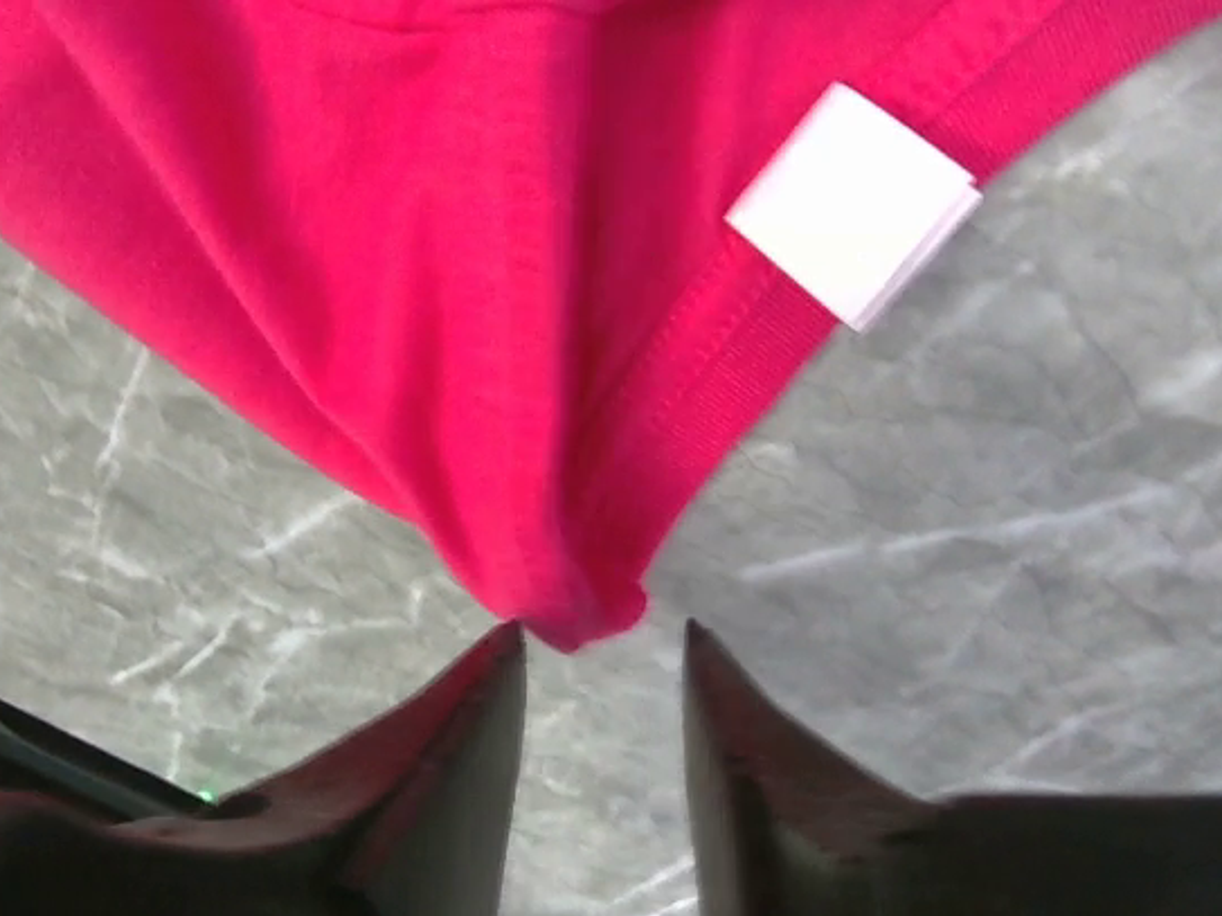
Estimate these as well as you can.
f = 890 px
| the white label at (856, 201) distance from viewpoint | 12.9 cm |
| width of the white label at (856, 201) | 2.8 cm |
